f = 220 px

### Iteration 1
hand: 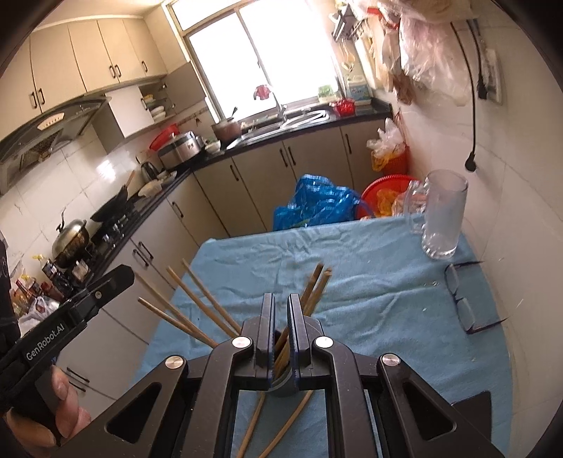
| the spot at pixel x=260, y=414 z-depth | 24.5 centimeters. |
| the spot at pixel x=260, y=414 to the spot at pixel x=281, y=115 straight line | 170.1 centimeters. |

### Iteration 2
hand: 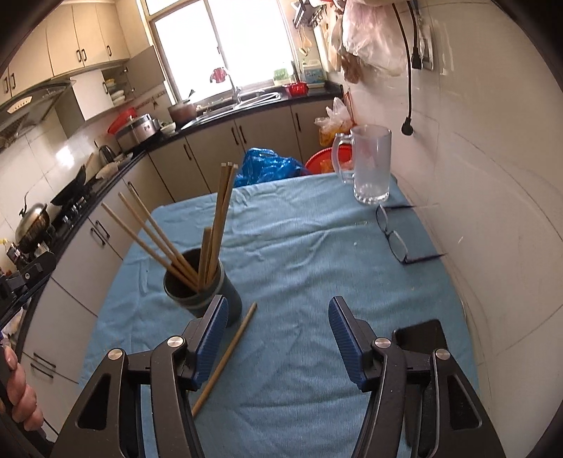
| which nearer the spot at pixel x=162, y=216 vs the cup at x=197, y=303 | The cup at x=197, y=303. |
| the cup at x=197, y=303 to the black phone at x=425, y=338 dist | 29.0 centimeters. |
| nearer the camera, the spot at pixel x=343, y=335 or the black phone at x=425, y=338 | The spot at pixel x=343, y=335. |

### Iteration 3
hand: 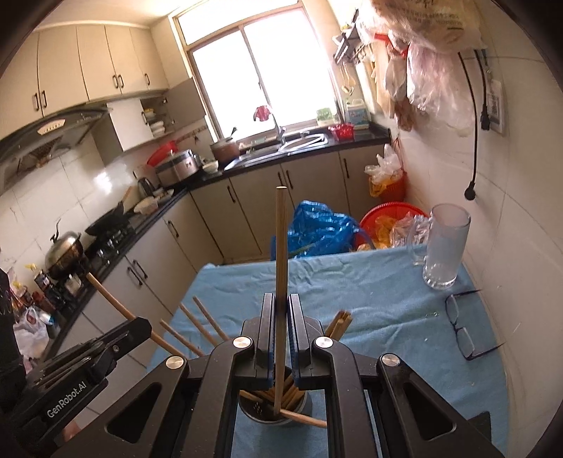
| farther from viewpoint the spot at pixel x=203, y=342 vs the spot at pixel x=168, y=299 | The spot at pixel x=168, y=299. |
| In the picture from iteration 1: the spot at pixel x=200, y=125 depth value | 170.0 centimeters. |
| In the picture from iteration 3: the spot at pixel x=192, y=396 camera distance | 6.0 centimeters. |
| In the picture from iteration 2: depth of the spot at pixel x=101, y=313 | 35.6 centimeters. |
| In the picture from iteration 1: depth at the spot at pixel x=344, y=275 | 39.1 centimeters. |
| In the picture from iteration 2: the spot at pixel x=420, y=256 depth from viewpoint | 29.9 centimeters. |
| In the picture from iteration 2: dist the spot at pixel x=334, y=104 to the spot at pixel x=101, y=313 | 124.6 centimeters. |
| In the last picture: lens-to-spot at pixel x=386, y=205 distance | 78.1 centimeters. |
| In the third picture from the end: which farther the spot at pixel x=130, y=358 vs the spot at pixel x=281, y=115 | The spot at pixel x=281, y=115. |
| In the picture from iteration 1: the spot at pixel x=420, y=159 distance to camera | 76.3 centimeters. |
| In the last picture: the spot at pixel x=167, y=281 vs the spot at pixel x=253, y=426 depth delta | 94.3 centimeters. |
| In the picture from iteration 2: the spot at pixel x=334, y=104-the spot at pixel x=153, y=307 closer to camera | The spot at pixel x=153, y=307. |
